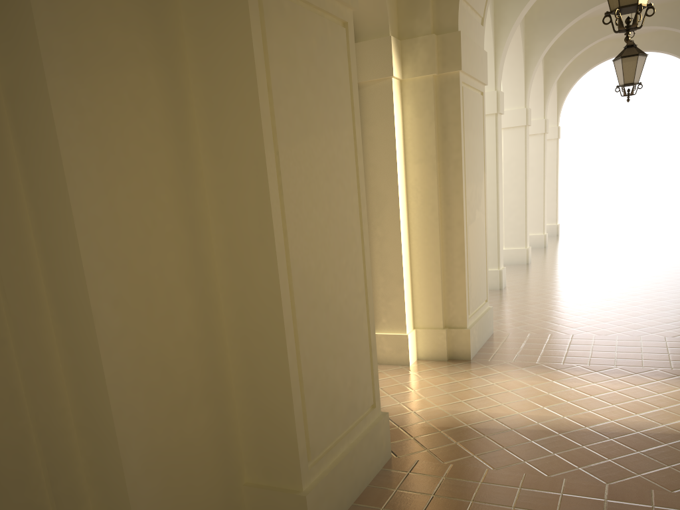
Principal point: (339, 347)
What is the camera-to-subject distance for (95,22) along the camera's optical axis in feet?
9.07

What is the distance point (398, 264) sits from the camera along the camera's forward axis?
24.5 feet

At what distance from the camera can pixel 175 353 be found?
11.0ft

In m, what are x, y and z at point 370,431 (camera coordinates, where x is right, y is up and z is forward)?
(0.24, -0.68, 4.70)

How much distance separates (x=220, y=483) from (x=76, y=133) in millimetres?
2200

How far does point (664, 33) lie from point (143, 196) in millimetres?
22383

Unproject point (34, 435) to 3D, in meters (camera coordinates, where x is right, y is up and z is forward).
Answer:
(-1.54, -0.44, 2.93)

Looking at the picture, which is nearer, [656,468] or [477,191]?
[656,468]

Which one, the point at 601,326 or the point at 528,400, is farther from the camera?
the point at 601,326

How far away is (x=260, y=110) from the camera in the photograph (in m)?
3.23

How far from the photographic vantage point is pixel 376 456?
15.9 ft

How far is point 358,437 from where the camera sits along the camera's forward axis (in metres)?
4.60

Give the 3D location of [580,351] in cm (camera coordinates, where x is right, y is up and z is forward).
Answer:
(318, -5, 771)

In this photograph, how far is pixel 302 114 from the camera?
3647mm

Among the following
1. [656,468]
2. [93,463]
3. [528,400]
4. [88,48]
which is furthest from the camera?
[528,400]

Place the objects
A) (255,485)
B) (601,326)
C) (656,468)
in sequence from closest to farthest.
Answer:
1. (255,485)
2. (656,468)
3. (601,326)

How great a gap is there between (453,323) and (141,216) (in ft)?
17.6

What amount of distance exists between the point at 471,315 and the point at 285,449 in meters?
4.87

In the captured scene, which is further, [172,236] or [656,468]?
[656,468]

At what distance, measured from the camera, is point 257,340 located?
12.0 feet

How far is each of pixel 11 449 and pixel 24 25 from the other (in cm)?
192

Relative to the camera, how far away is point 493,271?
40.9ft

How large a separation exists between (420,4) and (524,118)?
9.12m
